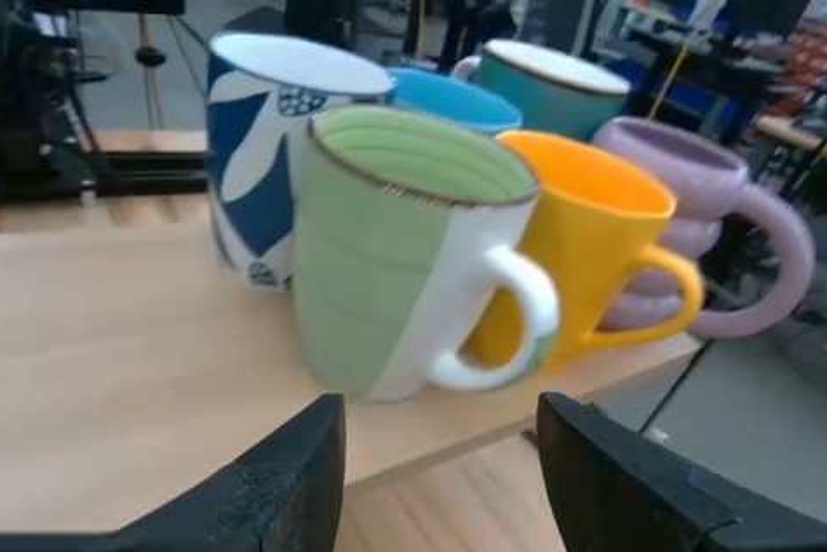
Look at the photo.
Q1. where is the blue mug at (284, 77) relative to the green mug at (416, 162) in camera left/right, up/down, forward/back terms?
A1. 54 millimeters left, then 31 millimeters up, then 13 millimeters back

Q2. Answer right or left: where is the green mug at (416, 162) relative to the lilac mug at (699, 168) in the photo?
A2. Left

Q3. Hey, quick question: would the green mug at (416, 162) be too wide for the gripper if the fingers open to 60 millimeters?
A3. Yep

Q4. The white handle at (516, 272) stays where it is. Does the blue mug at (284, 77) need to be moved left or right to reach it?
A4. Right

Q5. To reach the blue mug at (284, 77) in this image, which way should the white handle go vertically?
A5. Up

